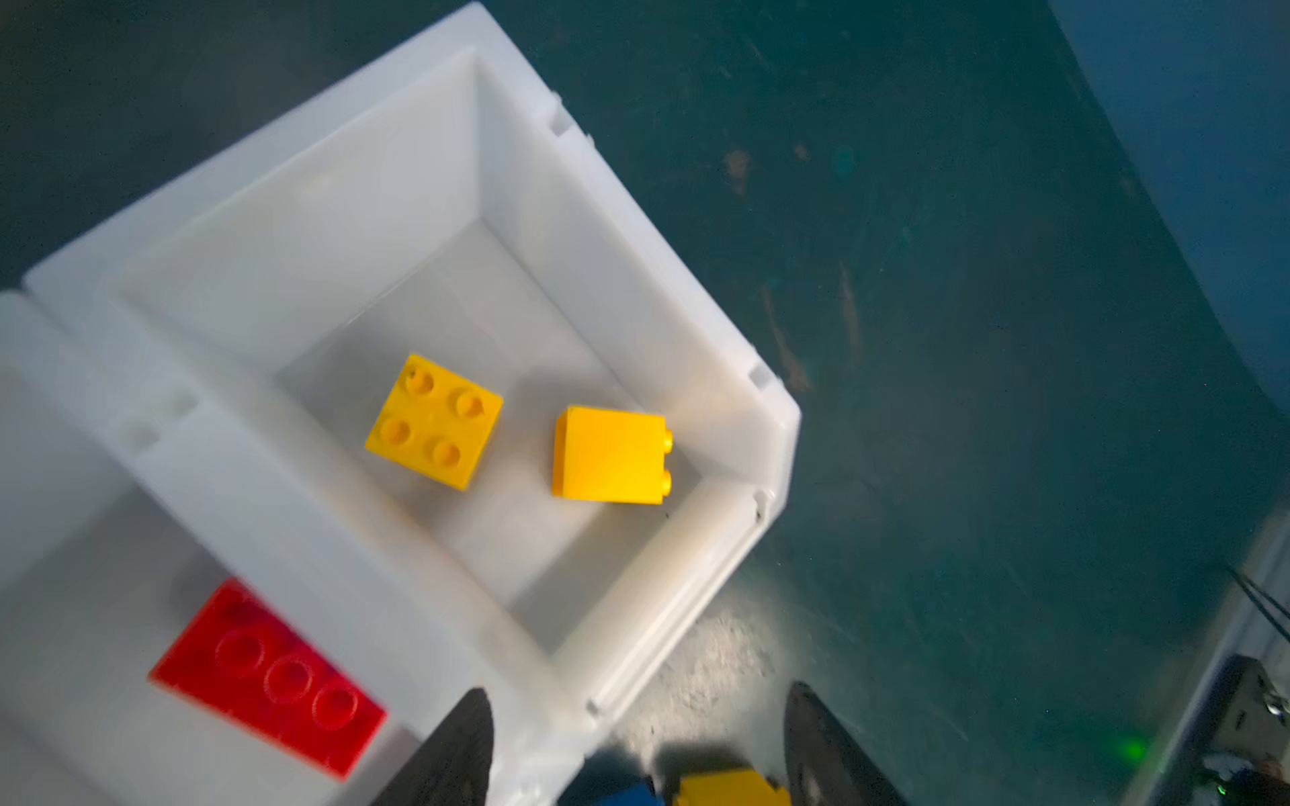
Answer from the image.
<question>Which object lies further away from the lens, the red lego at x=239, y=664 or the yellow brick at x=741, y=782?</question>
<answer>The yellow brick sits farther back.</answer>
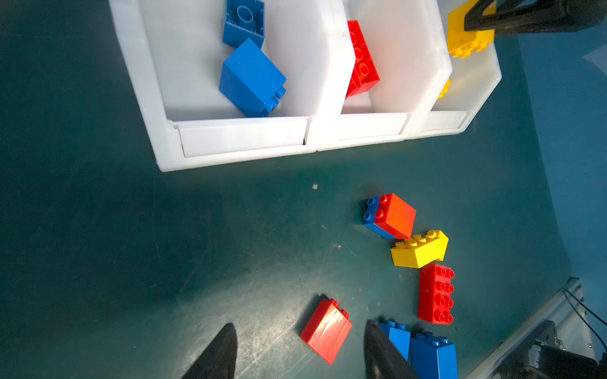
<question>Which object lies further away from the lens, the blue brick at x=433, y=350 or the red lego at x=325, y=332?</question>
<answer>The blue brick sits farther back.</answer>
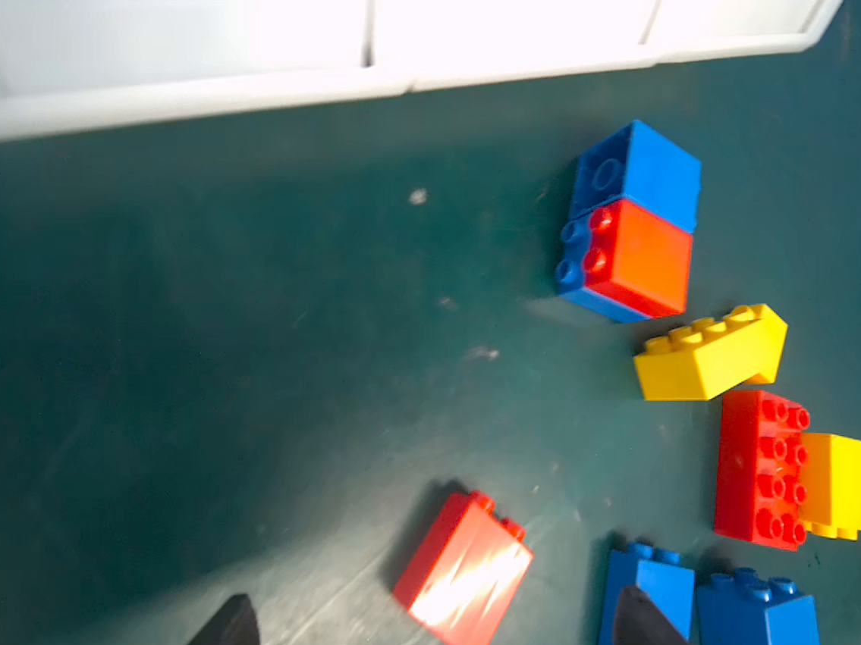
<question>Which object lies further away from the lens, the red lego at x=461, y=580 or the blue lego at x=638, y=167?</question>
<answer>The blue lego sits farther back.</answer>
